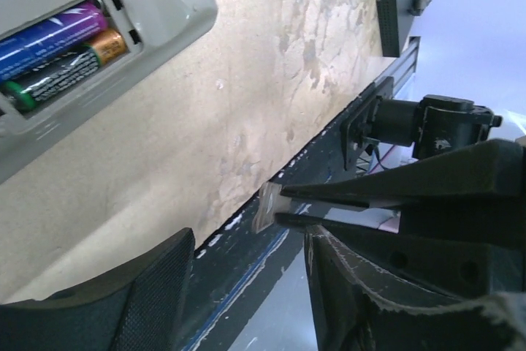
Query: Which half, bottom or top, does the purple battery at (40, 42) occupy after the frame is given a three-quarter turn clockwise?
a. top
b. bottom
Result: b
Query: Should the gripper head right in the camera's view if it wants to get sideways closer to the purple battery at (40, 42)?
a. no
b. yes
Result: a
